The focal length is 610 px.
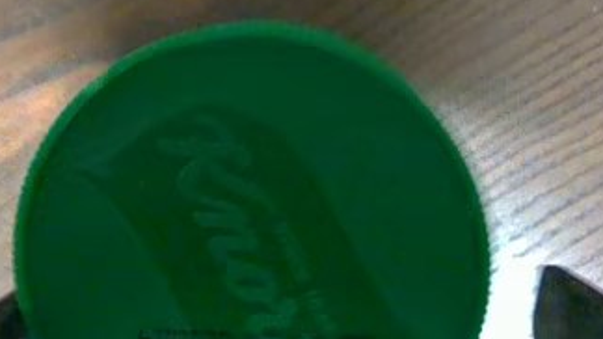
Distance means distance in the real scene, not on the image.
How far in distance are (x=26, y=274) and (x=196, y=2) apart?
0.311ft

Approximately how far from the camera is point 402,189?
79 mm

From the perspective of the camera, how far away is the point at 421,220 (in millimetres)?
80

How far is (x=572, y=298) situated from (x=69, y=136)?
2.81 inches

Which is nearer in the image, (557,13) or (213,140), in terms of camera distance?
(213,140)

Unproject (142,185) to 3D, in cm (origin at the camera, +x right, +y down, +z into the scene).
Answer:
(-2.1, 0.2, 7.8)

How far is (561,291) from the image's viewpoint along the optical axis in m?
0.089

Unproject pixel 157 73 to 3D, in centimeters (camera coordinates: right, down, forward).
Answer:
(-1.8, -1.2, 7.5)

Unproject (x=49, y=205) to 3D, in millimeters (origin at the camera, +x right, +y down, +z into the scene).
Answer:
(-33, 5, 80)

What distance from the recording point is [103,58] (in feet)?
0.526

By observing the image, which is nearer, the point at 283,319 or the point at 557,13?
the point at 283,319

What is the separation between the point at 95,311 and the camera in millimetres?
83

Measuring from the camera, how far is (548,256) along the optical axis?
0.168 meters

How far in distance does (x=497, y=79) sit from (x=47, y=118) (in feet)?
0.401

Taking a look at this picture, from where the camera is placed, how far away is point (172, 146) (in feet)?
0.251

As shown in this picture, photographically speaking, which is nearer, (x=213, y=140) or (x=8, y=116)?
(x=213, y=140)

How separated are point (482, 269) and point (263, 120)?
0.115 feet

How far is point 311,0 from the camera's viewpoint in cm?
15.6

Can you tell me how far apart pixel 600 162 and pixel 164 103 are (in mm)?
130

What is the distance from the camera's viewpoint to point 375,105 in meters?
0.077
